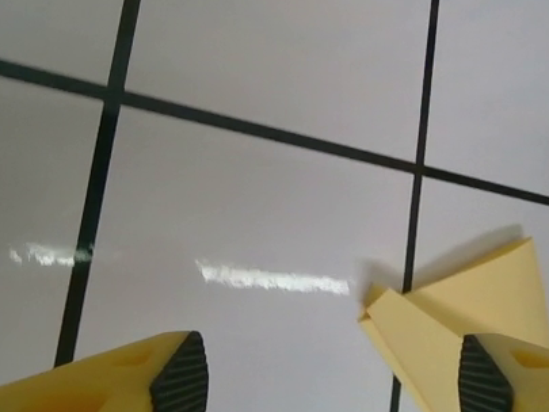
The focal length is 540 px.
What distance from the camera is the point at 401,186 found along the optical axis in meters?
0.17

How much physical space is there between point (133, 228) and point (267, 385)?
0.06 m

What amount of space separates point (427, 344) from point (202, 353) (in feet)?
0.34

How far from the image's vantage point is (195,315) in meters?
0.14

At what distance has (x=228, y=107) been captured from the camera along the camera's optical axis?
5.69 inches

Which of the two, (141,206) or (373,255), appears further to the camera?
(373,255)

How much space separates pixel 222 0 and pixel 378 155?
0.07 metres

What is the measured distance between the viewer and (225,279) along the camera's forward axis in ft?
0.48

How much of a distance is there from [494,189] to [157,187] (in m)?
0.13

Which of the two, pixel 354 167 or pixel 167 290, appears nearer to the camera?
pixel 167 290

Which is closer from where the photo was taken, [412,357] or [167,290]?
[167,290]

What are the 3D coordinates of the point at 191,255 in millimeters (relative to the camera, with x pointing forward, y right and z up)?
(141, -21, -12)

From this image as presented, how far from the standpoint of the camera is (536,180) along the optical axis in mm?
207

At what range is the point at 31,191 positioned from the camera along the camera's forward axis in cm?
12.3

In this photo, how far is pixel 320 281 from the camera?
0.521ft

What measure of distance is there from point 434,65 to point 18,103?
0.423 feet

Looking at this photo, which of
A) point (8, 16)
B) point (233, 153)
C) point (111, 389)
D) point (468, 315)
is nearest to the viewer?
point (111, 389)

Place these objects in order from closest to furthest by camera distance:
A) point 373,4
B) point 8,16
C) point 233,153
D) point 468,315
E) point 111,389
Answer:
point 111,389 < point 8,16 < point 233,153 < point 373,4 < point 468,315

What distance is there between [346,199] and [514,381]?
0.10 metres

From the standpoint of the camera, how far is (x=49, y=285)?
0.13 meters

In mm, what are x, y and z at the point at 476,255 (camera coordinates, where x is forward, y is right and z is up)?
(190, 73, -18)

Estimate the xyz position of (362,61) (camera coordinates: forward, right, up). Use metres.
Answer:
(0.165, 0.028, 0.046)

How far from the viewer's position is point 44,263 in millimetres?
125
